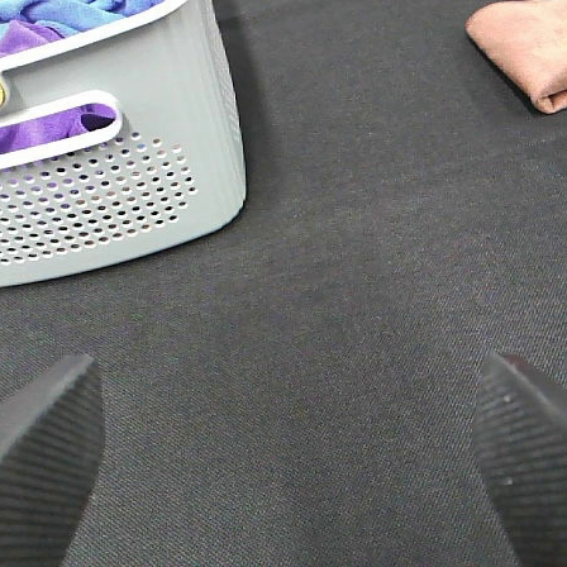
What's the distance from the claw tips to the white bin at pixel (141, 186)? Use m. Answer in a sentence.
The white bin is located 0.310 metres from the end effector's fingertips.
